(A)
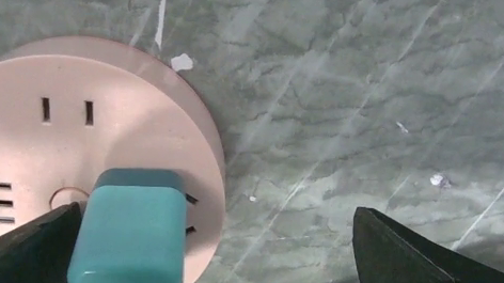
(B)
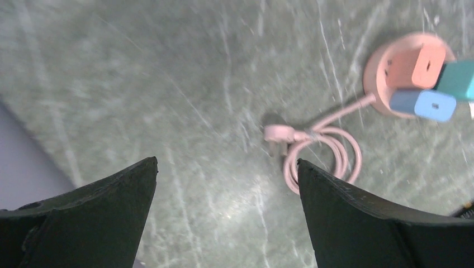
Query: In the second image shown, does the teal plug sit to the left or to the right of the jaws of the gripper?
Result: right
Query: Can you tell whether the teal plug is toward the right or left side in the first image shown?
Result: left
